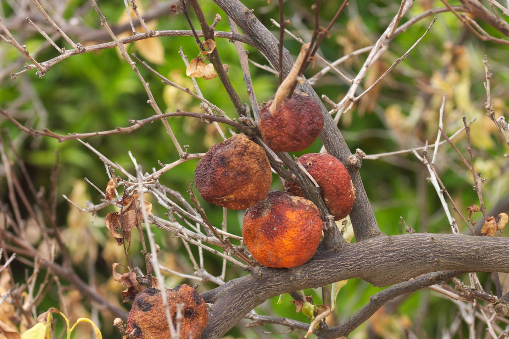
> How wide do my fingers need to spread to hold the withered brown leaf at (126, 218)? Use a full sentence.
The breadth of the withered brown leaf at (126, 218) is about 2.3 centimetres.
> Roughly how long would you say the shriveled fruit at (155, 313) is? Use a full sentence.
Physically, the shriveled fruit at (155, 313) is about 6.0 centimetres in length.
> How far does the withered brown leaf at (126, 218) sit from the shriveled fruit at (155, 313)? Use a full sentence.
In the real scene, the shriveled fruit at (155, 313) and the withered brown leaf at (126, 218) are separated by 8.4 centimetres, point to point.
